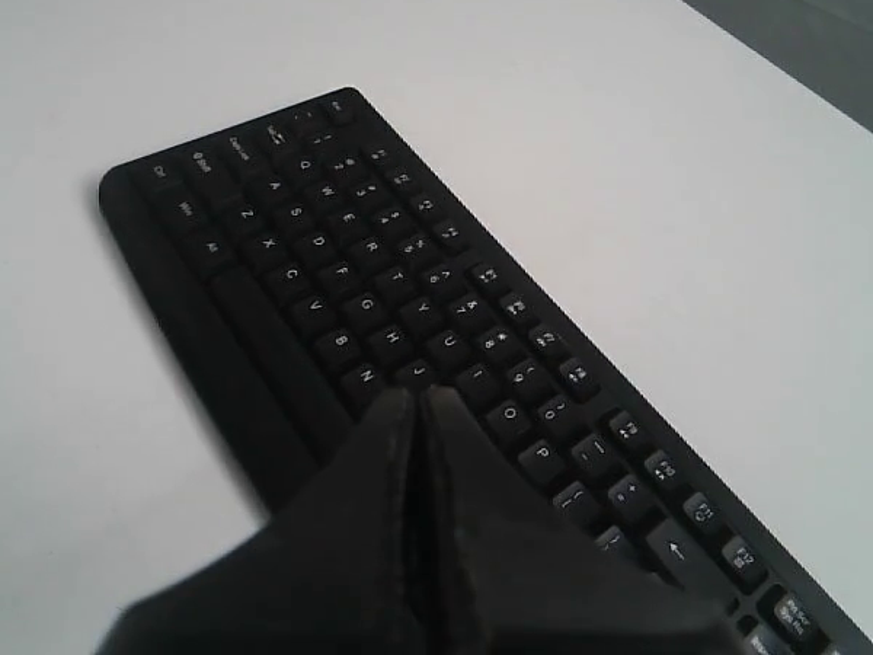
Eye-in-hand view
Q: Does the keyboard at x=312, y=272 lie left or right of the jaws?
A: Left, I think.
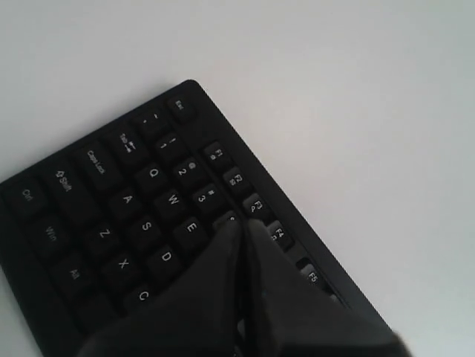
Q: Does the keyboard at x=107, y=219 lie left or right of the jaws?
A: Left, I think.
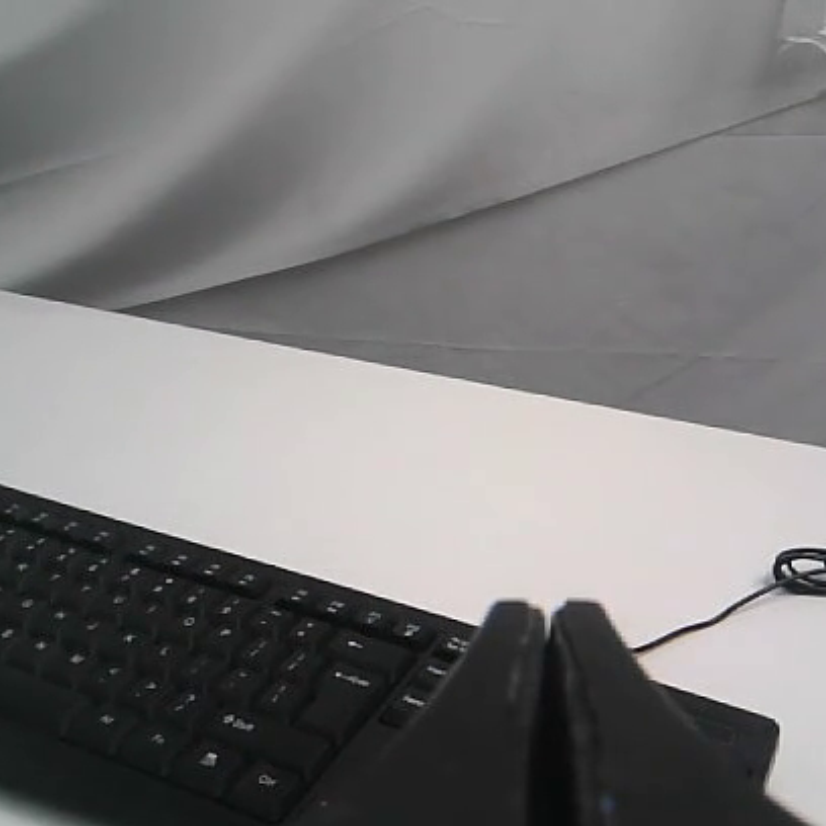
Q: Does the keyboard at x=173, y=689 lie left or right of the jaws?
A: Left, I think.
